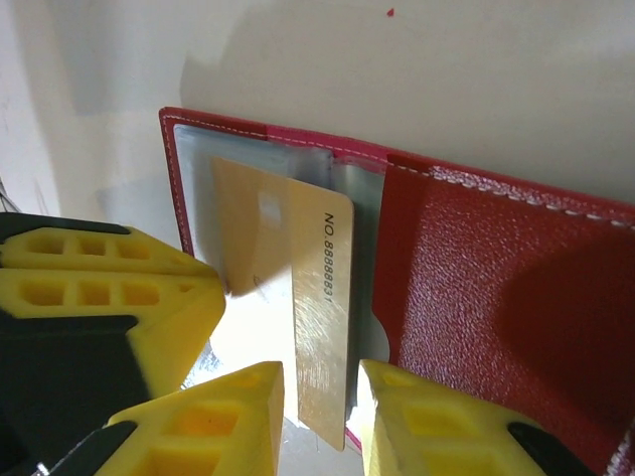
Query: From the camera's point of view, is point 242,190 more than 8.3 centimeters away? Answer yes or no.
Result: Yes.
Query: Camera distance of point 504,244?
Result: 7.3 centimeters.
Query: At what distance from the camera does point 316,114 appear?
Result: 10.0 centimeters.
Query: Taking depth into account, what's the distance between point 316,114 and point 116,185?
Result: 16.6 centimeters.
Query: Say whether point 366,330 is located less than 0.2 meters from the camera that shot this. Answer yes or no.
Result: Yes.
